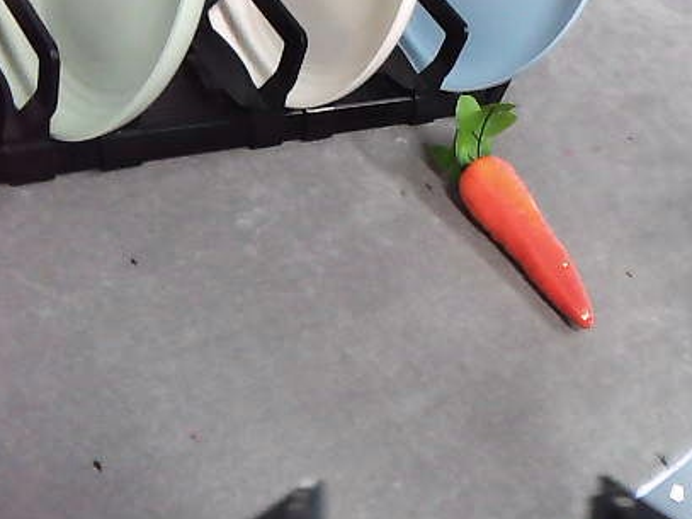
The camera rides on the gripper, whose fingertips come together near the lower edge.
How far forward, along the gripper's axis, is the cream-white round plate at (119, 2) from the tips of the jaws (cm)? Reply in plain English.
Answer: Around 32.9 cm forward.
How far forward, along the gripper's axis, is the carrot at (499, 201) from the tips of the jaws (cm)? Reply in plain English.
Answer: Around 41.4 cm forward.
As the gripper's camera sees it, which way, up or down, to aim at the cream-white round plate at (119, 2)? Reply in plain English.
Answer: It's up.
